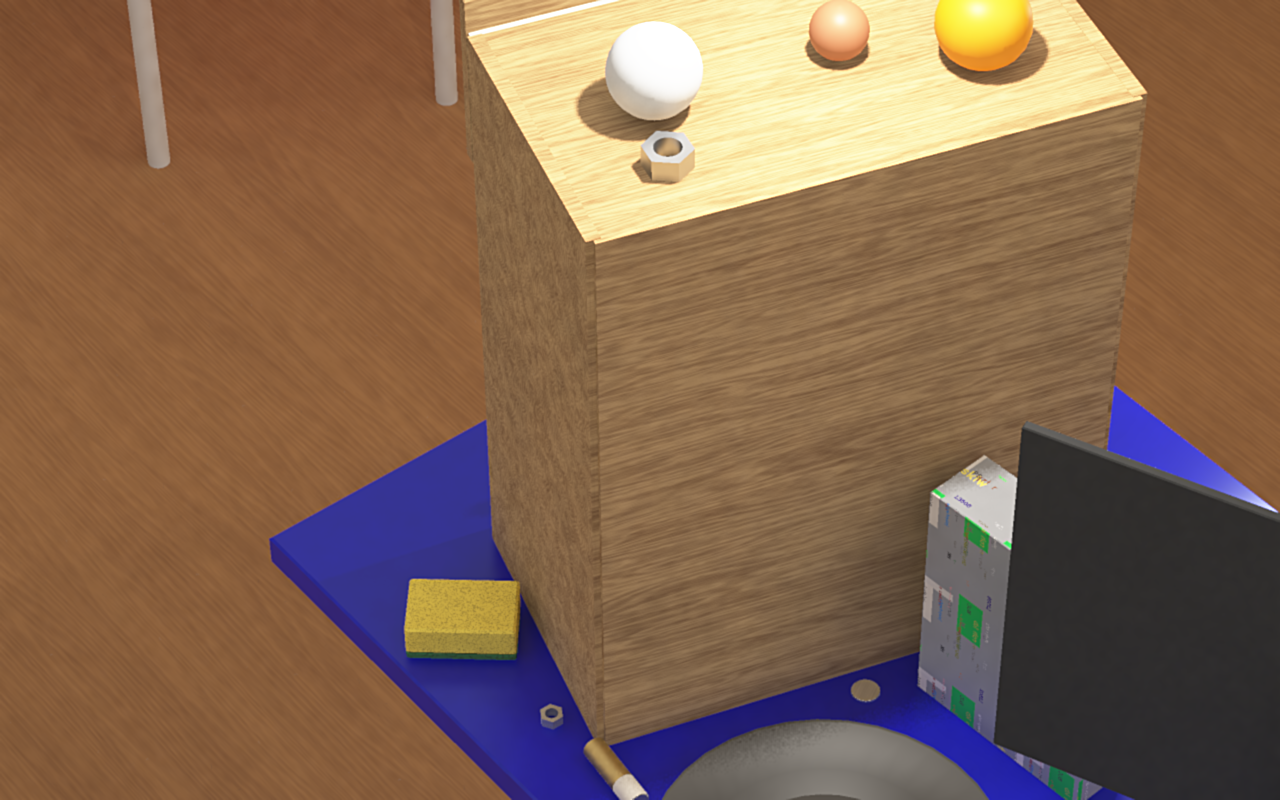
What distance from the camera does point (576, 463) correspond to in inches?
104.62

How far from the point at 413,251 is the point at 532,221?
2.021 m

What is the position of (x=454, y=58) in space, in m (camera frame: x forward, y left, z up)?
(4.763, 0.237, 0.436)

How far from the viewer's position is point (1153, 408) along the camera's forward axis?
439.5cm

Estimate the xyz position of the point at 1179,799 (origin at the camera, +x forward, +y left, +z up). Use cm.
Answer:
(265.0, -38.3, -28.4)

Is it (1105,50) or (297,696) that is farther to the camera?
(297,696)

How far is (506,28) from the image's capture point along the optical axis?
8.656ft

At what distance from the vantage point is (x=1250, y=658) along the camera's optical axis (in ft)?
8.271

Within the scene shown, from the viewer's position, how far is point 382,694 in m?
4.082

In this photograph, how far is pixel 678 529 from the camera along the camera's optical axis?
2.694 meters

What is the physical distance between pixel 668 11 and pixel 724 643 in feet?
1.587

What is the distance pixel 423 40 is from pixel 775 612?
2.232 m

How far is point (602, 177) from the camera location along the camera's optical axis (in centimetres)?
252.2

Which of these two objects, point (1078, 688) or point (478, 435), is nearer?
point (1078, 688)

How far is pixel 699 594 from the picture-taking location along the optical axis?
2.751m

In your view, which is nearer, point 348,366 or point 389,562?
point 389,562

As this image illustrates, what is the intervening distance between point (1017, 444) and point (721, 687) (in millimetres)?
293
